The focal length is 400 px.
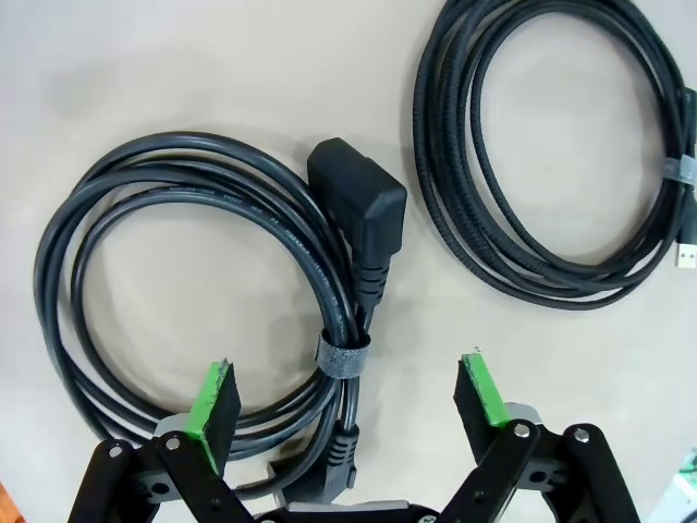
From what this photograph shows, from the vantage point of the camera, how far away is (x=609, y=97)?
0.475 feet

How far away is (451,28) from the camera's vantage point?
12.9 cm

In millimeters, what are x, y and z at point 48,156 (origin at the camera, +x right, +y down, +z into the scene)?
(-133, -49, 135)

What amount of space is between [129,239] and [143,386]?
0.238ft

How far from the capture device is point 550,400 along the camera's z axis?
18.9cm

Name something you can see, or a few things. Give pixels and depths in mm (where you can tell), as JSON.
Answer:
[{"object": "grey tie", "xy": [343, 353]}, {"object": "small metal connector", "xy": [686, 254], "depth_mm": 147}, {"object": "bundled strands", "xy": [321, 274]}]

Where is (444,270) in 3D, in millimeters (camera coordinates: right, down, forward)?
(41, 1, 162)

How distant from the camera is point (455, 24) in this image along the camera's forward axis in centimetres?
12.9

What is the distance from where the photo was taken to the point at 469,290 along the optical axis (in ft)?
0.544

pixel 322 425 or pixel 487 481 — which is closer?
pixel 487 481

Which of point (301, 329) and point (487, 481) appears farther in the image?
point (301, 329)

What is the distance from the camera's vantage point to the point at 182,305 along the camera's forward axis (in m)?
0.158

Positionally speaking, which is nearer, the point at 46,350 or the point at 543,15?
the point at 543,15

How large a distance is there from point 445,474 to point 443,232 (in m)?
0.139

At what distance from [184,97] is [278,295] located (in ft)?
0.291

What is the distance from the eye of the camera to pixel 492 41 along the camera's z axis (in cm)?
12.8

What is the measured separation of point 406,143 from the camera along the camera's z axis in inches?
5.77

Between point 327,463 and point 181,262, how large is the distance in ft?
0.357
